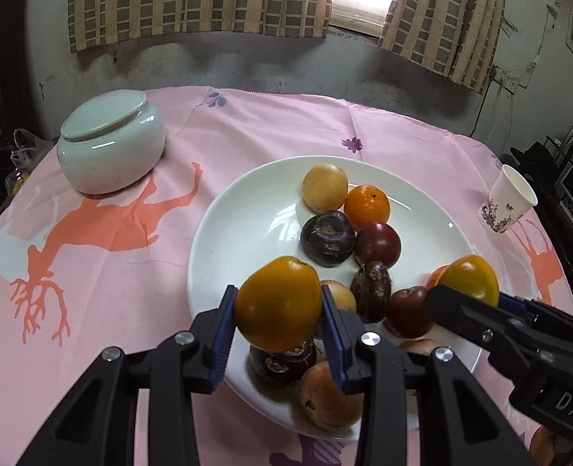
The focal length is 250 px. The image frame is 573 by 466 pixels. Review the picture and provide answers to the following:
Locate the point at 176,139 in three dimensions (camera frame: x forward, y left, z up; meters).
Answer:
(0.284, 0.139, 0.119)

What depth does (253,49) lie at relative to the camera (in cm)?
67.2

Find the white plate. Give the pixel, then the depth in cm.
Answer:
[234, 213], 20.5 cm

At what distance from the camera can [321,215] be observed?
20.8cm

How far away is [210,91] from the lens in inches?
14.54

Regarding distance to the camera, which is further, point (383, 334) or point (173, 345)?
point (383, 334)

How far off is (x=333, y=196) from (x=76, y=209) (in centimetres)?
27.2

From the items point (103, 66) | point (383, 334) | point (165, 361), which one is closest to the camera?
point (165, 361)

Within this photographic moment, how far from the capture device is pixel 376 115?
400 mm

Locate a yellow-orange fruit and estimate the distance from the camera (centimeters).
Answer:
(279,300), 9.4 centimeters

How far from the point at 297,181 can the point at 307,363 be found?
16.9cm

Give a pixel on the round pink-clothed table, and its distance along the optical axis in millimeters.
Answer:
[113,253], 182 millimeters

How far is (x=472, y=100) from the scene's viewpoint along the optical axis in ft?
2.375

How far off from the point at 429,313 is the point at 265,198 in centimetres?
16.7

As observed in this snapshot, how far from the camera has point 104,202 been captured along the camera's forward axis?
216 mm

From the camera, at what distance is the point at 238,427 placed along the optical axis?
0.122 metres

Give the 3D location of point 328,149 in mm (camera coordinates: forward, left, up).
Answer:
(306, -54, 105)

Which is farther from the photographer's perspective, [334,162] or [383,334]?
[334,162]

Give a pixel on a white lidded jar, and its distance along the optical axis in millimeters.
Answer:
(111, 142), 189 millimeters

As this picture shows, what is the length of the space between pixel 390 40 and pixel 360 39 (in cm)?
13.5

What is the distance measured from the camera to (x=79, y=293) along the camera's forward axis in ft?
0.501
